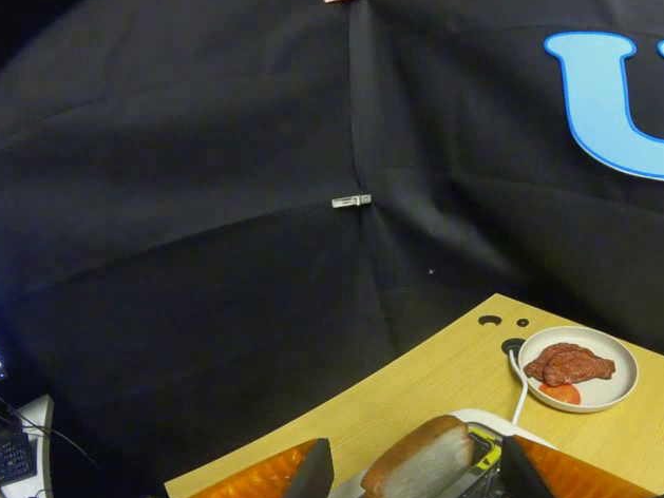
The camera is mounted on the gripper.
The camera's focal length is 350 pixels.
Prompt: Does the camera see the point at column 612, row 481 at a greater distance than the white plate near column 609, row 393?
1: No
2: Yes
Response: 1

Prompt: how far is the white plate near column 609, row 393 from the point at column 618, row 200 in real life
1: 20.5cm
2: 38.4cm
3: 10.9cm
Response: 2

Prompt: Tell me the distance between the camera and the point at column 270, row 395.
1: 41.9cm
2: 81.2cm
3: 21.7cm
Response: 2

Prompt: is the point at column 618, row 200 further away than 100cm from cam
1: No
2: Yes
Response: 1

Prompt: Could you estimate how far the point at column 546, row 384 is from the camera?
1: 358.3cm
2: 172.5cm
3: 83.0cm
4: 40.0cm
Response: 4

Prompt: distance camera the point at column 451, row 349
1: 55.4cm
2: 29.6cm
3: 103.7cm
4: 194.3cm
Response: 1

Prompt: Of the point at column 205, row 237 and the point at column 661, row 466, which has the smaller depth?
1: the point at column 205, row 237
2: the point at column 661, row 466
Response: 2

